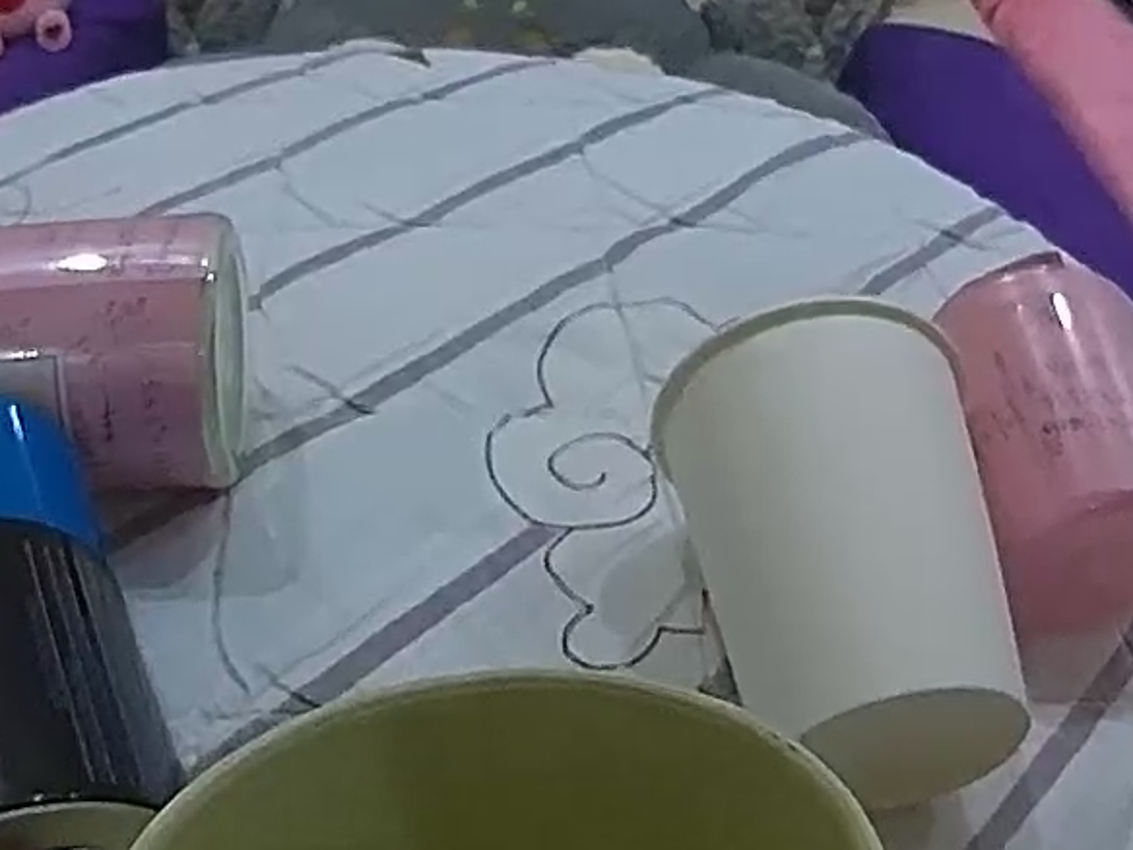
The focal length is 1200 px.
Sliding the pink can at <1064, 394> straight sideways out of the frame, which way is the shorter trip, left or right?
Right

To grab the pink can at <1064, 394> from the side while staying clear of the white paper cup at <815, 447>, approach from its left or right side, camera's view?
Right

